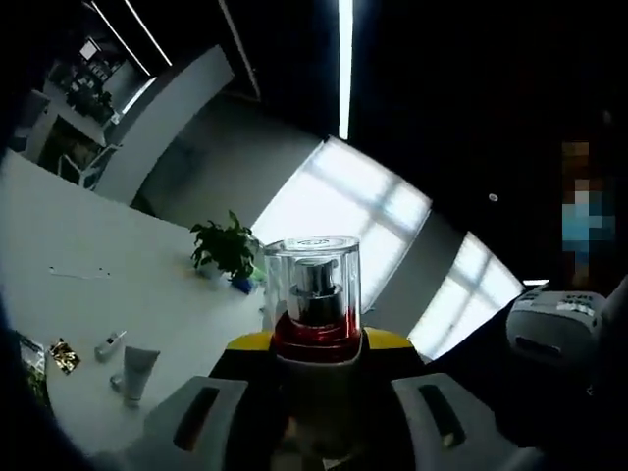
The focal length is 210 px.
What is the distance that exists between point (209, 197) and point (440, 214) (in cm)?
325.3

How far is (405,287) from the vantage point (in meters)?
2.357

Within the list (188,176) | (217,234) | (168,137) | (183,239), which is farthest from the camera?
(188,176)

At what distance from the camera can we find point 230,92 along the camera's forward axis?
3090mm

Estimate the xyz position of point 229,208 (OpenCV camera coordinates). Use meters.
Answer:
(-1.205, -0.368, 2.633)

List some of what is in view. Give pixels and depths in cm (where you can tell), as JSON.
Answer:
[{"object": "white tube", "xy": [138, 371]}, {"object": "desk", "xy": [87, 254]}, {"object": "gold sachet", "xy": [65, 355]}, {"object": "small vial", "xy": [109, 344]}, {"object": "potted plant", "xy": [226, 251], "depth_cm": 94.0}]

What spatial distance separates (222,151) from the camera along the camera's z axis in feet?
9.209

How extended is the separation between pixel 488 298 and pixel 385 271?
5.989 ft

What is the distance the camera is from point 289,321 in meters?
0.091

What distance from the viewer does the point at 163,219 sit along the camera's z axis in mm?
2614

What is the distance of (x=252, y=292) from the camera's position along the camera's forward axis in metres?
1.301

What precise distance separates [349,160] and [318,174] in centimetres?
48.9

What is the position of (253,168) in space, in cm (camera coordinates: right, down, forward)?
(-90.8, -95.2, 274.0)

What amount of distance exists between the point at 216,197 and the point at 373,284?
7.912ft

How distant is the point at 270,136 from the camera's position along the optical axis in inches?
111.75

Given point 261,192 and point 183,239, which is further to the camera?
point 261,192

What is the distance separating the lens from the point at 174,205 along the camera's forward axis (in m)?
2.652

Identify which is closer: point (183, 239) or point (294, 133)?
point (183, 239)
